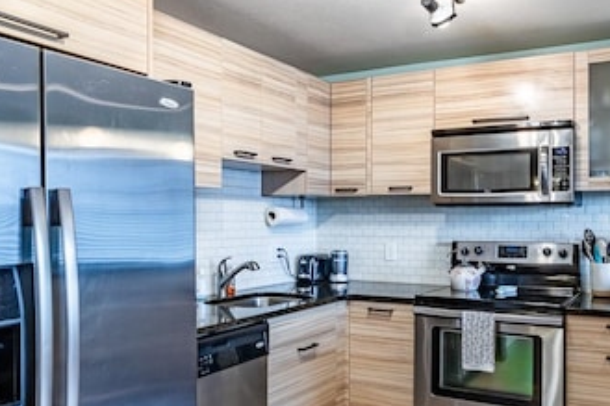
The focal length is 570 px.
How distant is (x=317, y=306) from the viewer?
3.05 m

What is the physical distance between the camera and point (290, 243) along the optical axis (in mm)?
3911

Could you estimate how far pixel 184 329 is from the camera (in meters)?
1.95

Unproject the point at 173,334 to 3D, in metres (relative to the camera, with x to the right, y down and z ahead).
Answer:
(-0.42, 0.43, 1.91)

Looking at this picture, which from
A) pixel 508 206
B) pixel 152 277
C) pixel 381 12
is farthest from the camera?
pixel 508 206

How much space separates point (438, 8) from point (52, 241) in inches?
68.2

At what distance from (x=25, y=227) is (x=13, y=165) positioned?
0.15 meters

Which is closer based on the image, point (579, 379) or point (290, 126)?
point (579, 379)

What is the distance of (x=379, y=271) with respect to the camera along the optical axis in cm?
390

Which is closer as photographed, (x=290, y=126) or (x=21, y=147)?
(x=21, y=147)

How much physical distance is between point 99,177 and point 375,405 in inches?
84.2

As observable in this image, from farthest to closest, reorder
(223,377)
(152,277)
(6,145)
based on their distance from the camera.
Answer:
(223,377)
(152,277)
(6,145)

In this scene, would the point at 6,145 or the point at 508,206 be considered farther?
the point at 508,206

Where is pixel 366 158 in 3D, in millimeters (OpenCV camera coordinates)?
(397, -277, 3606)

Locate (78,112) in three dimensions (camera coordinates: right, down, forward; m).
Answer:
(-0.60, -0.24, 1.66)

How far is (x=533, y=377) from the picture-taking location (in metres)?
2.67

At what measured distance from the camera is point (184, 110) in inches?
77.5

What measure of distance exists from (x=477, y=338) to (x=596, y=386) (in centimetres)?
59

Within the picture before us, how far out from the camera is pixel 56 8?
1.86m

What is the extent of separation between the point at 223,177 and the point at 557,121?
189cm

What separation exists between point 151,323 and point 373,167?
2.05 m

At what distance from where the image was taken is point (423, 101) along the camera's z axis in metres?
3.41

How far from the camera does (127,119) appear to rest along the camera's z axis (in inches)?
70.3
